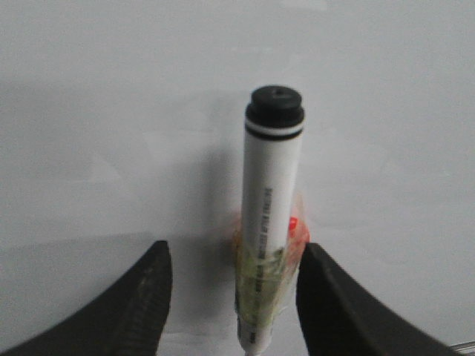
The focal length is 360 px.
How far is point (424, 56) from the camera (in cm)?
11.4
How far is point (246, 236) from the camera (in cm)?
11.7
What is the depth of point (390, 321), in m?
0.07
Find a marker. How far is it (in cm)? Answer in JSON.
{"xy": [274, 111], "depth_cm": 9.2}
